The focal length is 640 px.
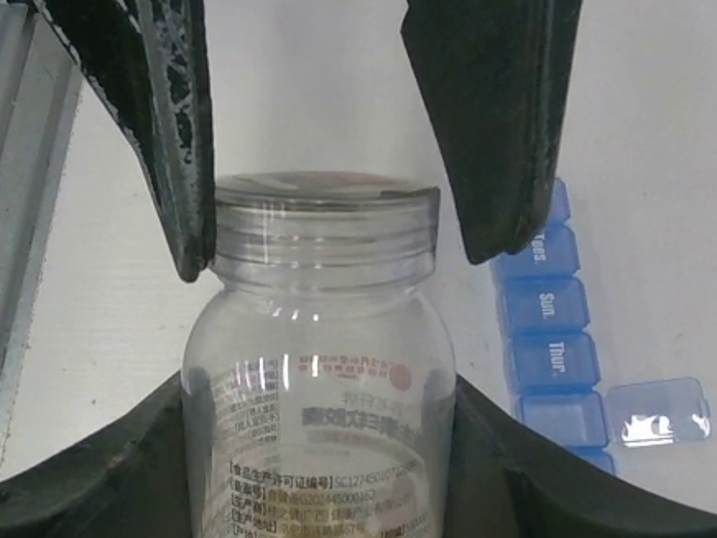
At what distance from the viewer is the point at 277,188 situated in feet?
0.342

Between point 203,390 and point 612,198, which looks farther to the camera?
point 612,198

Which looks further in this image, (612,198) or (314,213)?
(612,198)

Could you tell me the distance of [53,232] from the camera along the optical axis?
34.4 cm

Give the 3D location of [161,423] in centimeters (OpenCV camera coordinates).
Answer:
(-3.3, 2.6, 10.4)

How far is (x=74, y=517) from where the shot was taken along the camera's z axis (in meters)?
0.067

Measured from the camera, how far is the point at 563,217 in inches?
13.10

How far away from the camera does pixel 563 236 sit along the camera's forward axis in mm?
328

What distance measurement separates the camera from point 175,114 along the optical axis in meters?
0.093

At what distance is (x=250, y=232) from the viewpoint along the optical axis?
9.5 cm

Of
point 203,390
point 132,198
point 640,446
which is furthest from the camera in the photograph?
point 132,198

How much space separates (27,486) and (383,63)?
35.9cm

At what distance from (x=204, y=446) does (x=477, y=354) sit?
0.236m

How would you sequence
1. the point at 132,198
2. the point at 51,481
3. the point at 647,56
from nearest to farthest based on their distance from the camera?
the point at 51,481 → the point at 132,198 → the point at 647,56

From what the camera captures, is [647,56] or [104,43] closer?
[104,43]

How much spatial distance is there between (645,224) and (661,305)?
47 millimetres

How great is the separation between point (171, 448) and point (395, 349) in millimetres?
42

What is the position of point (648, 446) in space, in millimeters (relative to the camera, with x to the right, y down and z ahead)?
(140, 86, 310)

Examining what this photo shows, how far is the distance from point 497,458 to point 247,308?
44mm

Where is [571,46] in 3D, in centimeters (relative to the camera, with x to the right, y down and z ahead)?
(3.6, -3.8, 11.3)

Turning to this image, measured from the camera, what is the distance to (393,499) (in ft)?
0.342

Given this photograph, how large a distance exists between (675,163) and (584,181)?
0.055 m

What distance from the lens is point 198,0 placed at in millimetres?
92
